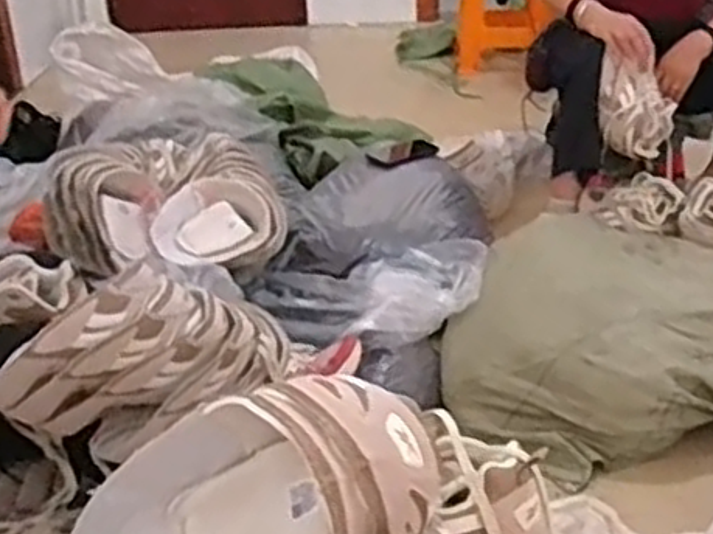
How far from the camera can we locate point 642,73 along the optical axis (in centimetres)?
184.9

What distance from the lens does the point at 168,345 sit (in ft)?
3.609

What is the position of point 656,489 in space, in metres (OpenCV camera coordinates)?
(0.413, 0.307, 1.360)

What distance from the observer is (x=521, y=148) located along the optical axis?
2.384 meters

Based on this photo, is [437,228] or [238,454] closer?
[238,454]

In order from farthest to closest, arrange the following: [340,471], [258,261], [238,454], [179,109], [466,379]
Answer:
[179,109] → [258,261] → [466,379] → [238,454] → [340,471]

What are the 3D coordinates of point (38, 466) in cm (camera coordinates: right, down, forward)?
(-36.8, 23.2, 119.8)

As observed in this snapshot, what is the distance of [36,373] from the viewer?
1036mm

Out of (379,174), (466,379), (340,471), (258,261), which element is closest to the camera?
(340,471)

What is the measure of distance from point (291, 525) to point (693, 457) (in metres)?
0.902

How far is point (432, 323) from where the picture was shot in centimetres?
161.9

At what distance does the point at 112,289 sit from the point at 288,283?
692 mm

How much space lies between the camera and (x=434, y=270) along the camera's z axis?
5.679ft

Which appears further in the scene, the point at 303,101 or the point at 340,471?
the point at 303,101

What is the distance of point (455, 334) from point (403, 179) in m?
0.515

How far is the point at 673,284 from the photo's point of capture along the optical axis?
1576 mm

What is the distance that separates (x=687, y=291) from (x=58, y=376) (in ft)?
3.197

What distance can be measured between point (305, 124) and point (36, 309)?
1259 mm

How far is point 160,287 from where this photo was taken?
111.5cm

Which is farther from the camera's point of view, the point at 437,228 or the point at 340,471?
the point at 437,228

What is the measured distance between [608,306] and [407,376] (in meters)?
0.328

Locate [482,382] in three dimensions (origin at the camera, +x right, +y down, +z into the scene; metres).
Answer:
(0.189, 0.174, 1.510)

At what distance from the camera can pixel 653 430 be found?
4.596 feet
